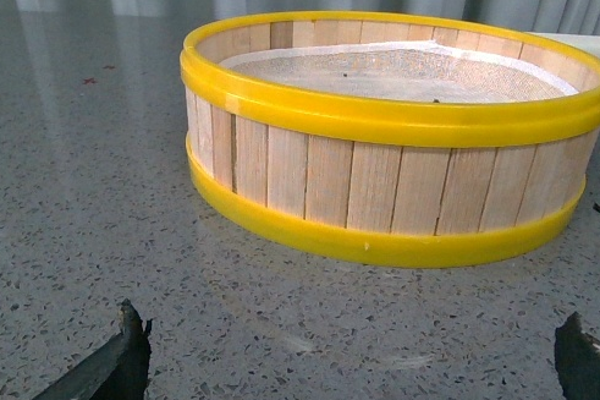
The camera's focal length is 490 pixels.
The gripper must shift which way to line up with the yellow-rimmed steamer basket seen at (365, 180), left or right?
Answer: Right
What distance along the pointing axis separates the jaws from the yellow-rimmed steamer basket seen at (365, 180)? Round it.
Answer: 9 centimeters
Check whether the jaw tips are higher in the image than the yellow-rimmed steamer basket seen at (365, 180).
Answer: No
